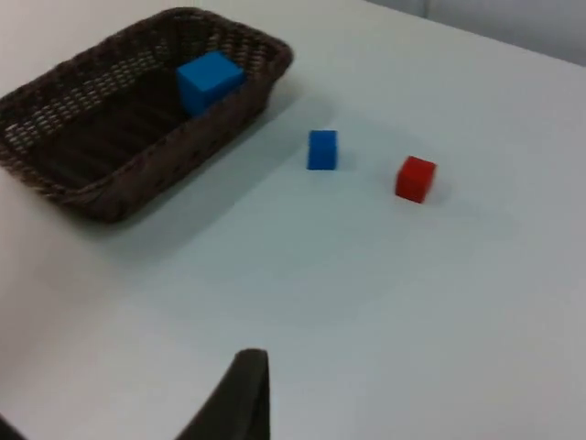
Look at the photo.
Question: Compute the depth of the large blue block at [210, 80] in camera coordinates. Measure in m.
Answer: About 0.560 metres

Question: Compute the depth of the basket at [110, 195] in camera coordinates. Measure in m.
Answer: About 0.465 metres

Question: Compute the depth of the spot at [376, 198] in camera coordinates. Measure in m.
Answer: About 0.538 metres

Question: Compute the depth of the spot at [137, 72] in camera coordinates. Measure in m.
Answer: About 0.645 metres

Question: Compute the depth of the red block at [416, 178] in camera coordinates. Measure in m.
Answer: About 0.515 metres

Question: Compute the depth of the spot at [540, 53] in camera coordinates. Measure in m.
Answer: About 0.743 metres

